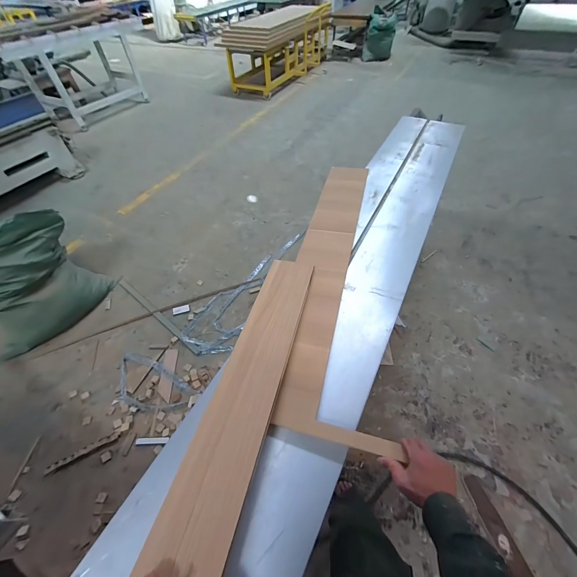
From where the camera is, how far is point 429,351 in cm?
170.1

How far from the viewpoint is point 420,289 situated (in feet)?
7.003

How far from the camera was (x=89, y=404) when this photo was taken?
1.580 metres

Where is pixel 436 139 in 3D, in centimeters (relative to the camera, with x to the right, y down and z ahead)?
(92.4, -93.2, 168.9)

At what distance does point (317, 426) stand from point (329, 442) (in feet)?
0.144

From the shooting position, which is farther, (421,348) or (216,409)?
(421,348)

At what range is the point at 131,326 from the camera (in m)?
1.887

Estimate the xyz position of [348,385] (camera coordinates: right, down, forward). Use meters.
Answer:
(0.159, 0.257, 0.715)

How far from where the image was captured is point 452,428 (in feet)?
4.701

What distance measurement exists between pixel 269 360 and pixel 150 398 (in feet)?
4.130

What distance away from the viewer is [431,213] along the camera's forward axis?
1176 millimetres

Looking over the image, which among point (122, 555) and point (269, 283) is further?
point (269, 283)

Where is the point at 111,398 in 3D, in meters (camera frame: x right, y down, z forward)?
(-1.065, 0.662, 1.622)

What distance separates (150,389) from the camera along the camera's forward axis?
1605 mm

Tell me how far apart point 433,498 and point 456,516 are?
0.042 metres

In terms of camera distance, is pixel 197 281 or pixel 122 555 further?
pixel 197 281

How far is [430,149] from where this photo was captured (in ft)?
5.205

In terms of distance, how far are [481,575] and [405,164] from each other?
1.559 m

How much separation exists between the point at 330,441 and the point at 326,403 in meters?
0.086

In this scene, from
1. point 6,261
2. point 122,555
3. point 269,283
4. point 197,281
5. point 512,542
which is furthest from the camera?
point 197,281

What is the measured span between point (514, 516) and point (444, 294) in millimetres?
1285

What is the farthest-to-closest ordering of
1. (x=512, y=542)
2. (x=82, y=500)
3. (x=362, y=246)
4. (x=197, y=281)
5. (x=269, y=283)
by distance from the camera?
(x=197, y=281) → (x=82, y=500) → (x=512, y=542) → (x=362, y=246) → (x=269, y=283)

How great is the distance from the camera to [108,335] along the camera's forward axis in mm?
1845
